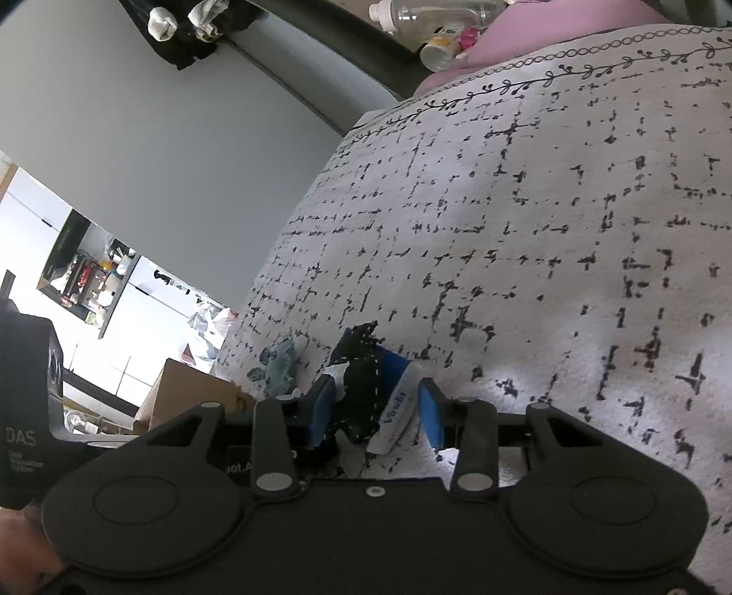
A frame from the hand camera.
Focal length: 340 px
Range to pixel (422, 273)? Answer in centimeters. I'd say 22.0 centimeters.
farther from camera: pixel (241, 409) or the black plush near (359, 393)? Pixel (241, 409) is further.
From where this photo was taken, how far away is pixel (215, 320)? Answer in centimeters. I'd say 132.4 centimeters.
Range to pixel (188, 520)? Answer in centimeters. Roughly 4.1 centimeters from the viewpoint.
